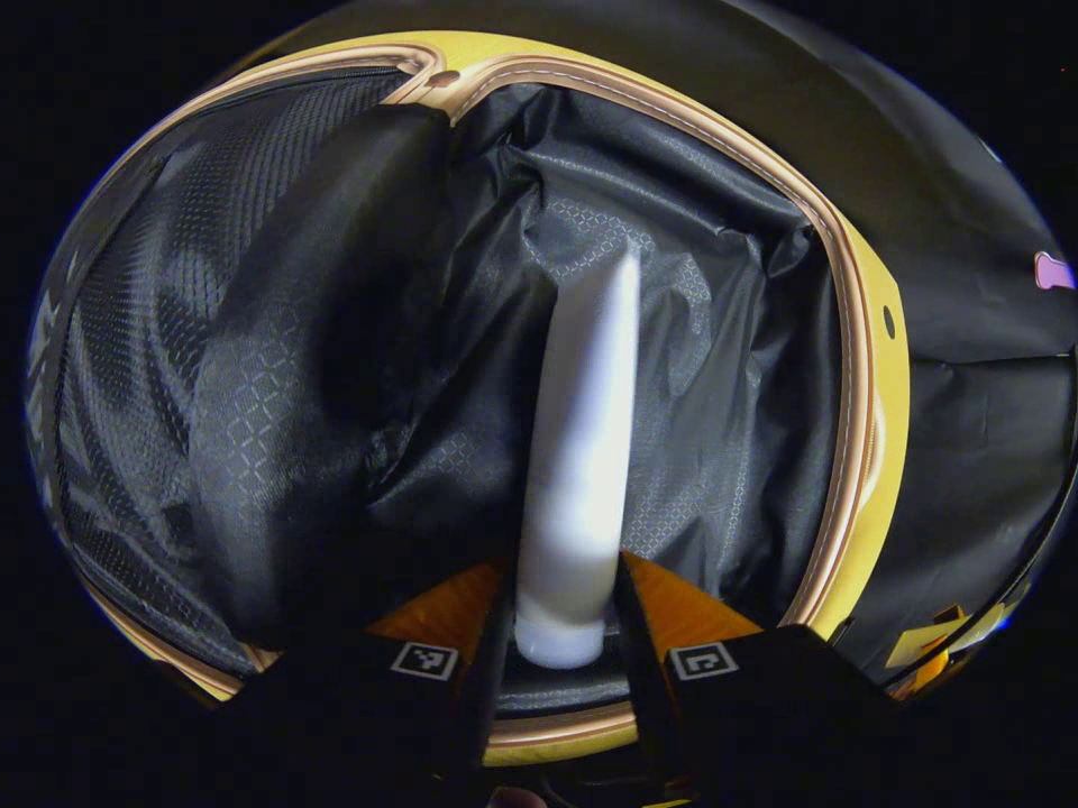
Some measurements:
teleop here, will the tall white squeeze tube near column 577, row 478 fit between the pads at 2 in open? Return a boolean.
true

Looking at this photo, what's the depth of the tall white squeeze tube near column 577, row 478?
Roughly 11.2 cm.

